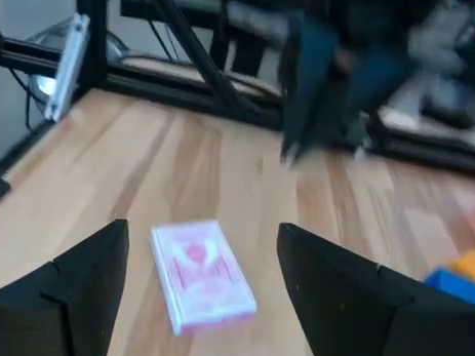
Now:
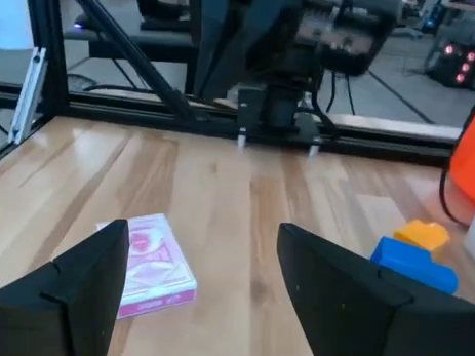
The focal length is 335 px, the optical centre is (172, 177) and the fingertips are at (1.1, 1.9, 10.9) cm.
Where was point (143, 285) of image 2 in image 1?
[204, 304]
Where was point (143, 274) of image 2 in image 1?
[203, 291]
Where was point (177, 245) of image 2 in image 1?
[235, 261]
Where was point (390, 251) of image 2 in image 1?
[447, 284]
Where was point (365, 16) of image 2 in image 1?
out of view
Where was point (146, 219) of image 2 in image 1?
[199, 226]
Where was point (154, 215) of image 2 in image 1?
[207, 222]
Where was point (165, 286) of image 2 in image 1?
[226, 307]
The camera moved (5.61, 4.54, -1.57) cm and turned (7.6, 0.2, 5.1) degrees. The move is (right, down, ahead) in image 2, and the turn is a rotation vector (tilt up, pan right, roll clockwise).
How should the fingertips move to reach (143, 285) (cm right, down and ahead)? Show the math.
Same point in image 1: (204, 304)
Lens distortion: small
Without the rotation = (204, 304) rotated by (-7.6, -0.2, -5.1) degrees = (219, 354)
Parallax in x = 219 - 143 = 76 px
Pixels from centre = 219 - 172 = 47 px
Depth = (focal length * move right - pixels from centre * move ahead) / parallax = (335 * 5.61 - 47 * (-1.57)) / 76 = (1879.35 - (-73.79)) / 76 = 1953.14 / 76 = 25.7 cm
Right of the camera = (x - centre x) * depth / focal length = (143 - 172) * 25.7 / 335 = -2.2 cm
Down from the camera = (y - centre y) * depth / focal length = (285 - 177) * 25.7 / 335 = 8.3 cm
Offset = (right, down, depth) - fingertips = (-2.2, 8.3, 25.7) - (1.1, 1.9, 10.9) = (-3.3, 6.4, 14.8) cm
Between the fingers? no
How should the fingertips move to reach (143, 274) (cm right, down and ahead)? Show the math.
Same point in image 1: (203, 291)
Lens distortion: small
Without the rotation = (203, 291) rotated by (-7.6, -0.2, -5.1) degrees = (216, 340)
Parallax in x = 216 - 143 = 73 px
Pixels from centre = 216 - 172 = 44 px
Depth = (focal length * move right - pixels from centre * move ahead) / parallax = (335 * 5.61 - 44 * (-1.57)) / 73 = (1879.35 - (-69.08)) / 73 = 1948.43 / 73 = 26.7 cm
Right of the camera = (x - centre x) * depth / focal length = (143 - 172) * 26.7 / 335 = -2.3 cm
Down from the camera = (y - centre y) * depth / focal length = (274 - 177) * 26.7 / 335 = 7.7 cm
Offset = (right, down, depth) - fingertips = (-2.3, 7.7, 26.7) - (1.1, 1.9, 10.9) = (-3.4, 5.8, 15.8) cm
Between the fingers? no
